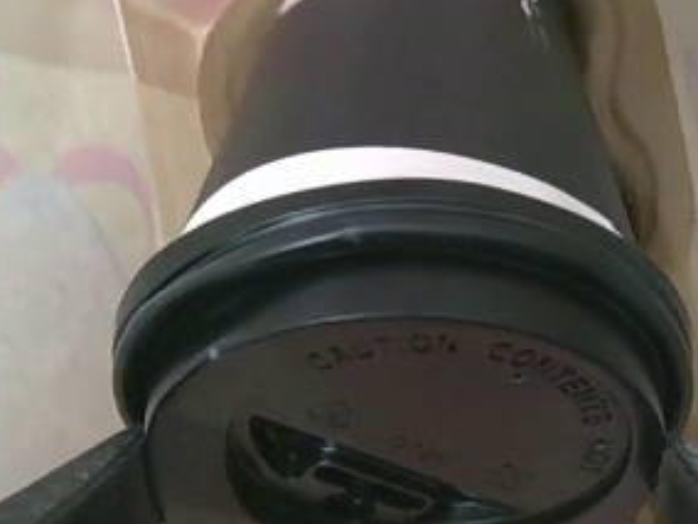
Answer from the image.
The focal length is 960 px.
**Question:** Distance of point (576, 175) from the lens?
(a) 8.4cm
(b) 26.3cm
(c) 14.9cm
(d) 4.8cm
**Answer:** (c) 14.9cm

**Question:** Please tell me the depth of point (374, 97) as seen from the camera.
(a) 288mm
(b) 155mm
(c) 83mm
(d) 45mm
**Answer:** (b) 155mm

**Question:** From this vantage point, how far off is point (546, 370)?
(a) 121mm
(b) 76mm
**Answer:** (a) 121mm

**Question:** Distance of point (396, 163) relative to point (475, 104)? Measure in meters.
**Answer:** 0.027m.

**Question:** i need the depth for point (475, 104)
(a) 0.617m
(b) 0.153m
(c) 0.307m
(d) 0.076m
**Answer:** (b) 0.153m

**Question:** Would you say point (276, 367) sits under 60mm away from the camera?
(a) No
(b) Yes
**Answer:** (a) No

